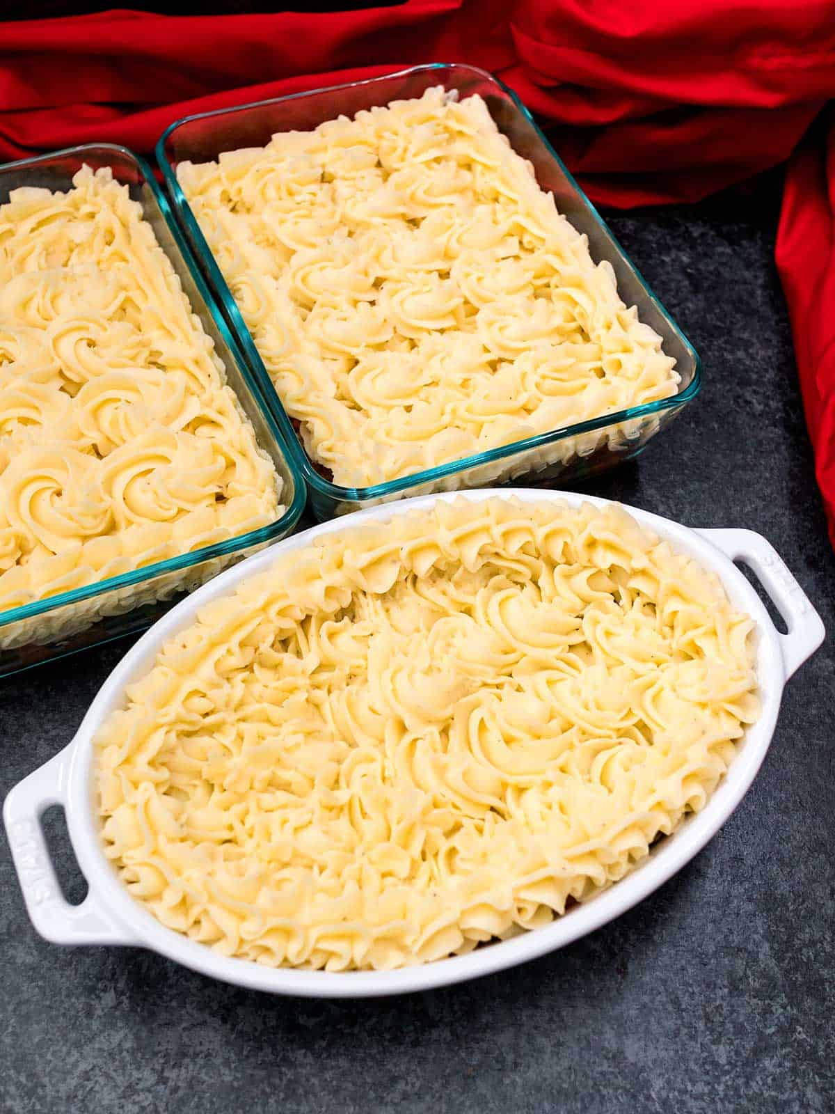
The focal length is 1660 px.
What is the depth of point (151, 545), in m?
0.633
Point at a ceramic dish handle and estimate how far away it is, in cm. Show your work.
Location: (778, 593)
Opposite edges: (736, 530), (813, 653)
Apparent size = √((813 - 736)² + (653 - 530)²) = 145 px
Actual size ≈ 5.4 cm
Distance = focal length × actual size / apparent size = 1660 × 5.4 / 145 = 61.8 cm
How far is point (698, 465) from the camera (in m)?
0.761
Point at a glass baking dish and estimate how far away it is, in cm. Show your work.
Location: (567, 198)
Opposite edges: (233, 108), (634, 456)
Apparent size = √((634 - 233)² + (456 - 108)²) = 531 px
Actual size ≈ 23.2 cm
Distance = focal length × actual size / apparent size = 1660 × 23.2 / 531 = 72.5 cm
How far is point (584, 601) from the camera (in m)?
0.637
